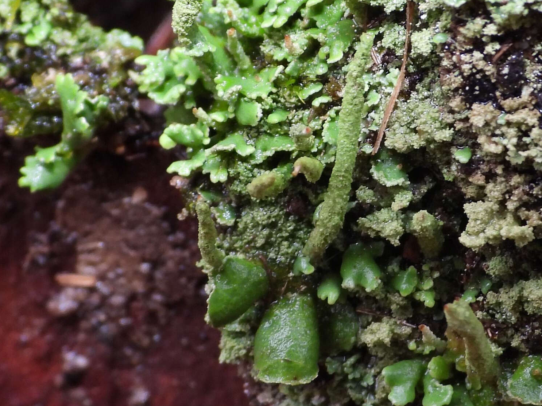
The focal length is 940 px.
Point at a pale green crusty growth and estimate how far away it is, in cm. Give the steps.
Location: (343, 154)
Edge pixels: (318, 260), (370, 31)
Size in pixels = sqrt((370 - 318)^2 + (260 - 31)^2) = 235 px
Real size ≈ 1.3 cm
Distance = focal length * real size / size in pixels = 940 * 1.3 / 235 = 5.2 cm
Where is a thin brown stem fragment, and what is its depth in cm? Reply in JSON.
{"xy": [398, 80], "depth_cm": 5.3}
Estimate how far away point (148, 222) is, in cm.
6.6
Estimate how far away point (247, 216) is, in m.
0.057
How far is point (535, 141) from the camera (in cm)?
4.9
